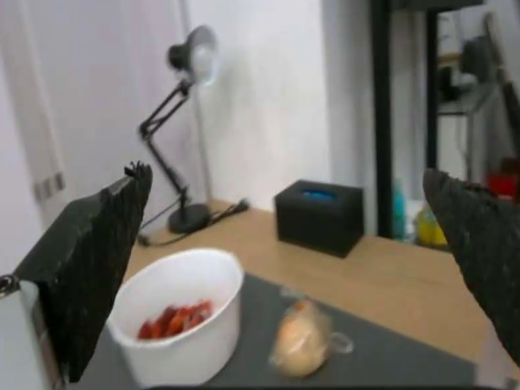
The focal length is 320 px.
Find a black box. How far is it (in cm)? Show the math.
Location: (318, 215)
Edge pixels: (276, 212), (363, 224)
Size in the image = sqrt((363 - 276)^2 + (224 - 212)^2) = 88 px
Physical size ≈ 22.0 cm
Depth = focal length * physical size / size in the image = 320 * 22.0 / 88 = 80.0 cm
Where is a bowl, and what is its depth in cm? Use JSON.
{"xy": [184, 277], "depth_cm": 67.0}
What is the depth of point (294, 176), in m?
0.969
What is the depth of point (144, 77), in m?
1.076
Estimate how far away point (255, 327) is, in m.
0.606
